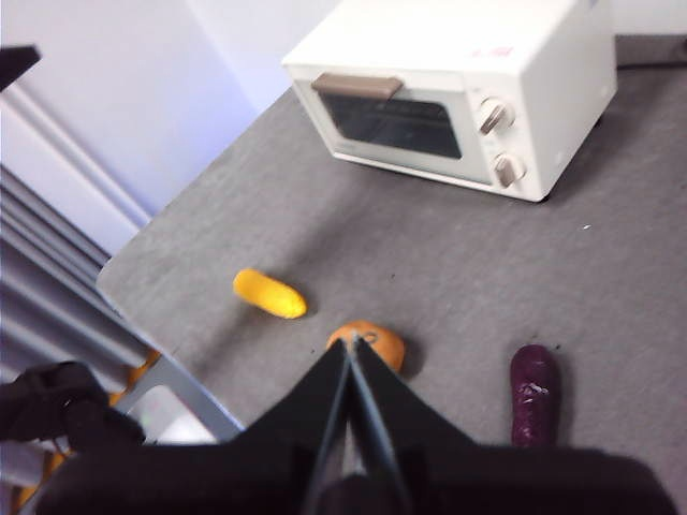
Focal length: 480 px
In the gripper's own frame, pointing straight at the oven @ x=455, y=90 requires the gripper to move up.
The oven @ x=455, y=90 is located 44.0 centimeters from the end effector's fingertips.
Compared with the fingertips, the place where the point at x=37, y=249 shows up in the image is higher.
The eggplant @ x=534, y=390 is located 34.6 centimeters from the end effector's fingertips.
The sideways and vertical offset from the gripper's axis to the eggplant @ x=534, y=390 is 16.0 centimeters to the right and 19.2 centimeters down.
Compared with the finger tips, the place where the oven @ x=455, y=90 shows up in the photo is higher.
